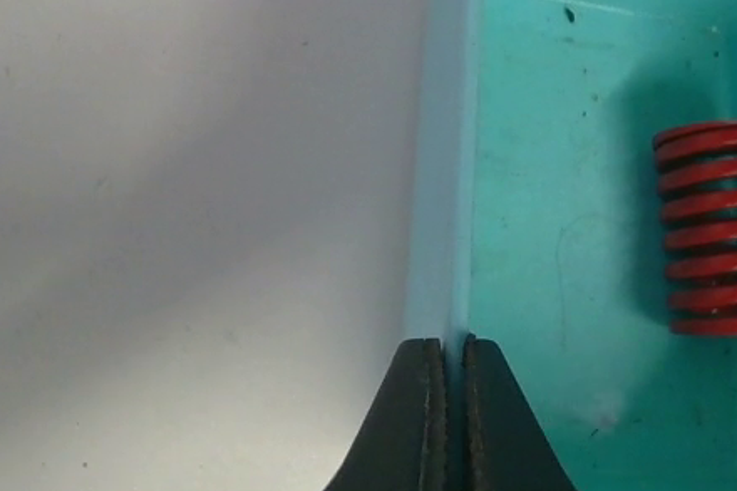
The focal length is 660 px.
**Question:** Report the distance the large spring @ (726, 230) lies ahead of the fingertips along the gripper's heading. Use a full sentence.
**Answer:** In the gripper's forward direction, the gap from the tips to the large spring @ (726, 230) measures 2.2 inches.

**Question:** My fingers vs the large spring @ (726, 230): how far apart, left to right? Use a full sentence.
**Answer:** Centering the tool tip on the large spring @ (726, 230) calls for a sideways translation of 2.5 inches to the right.

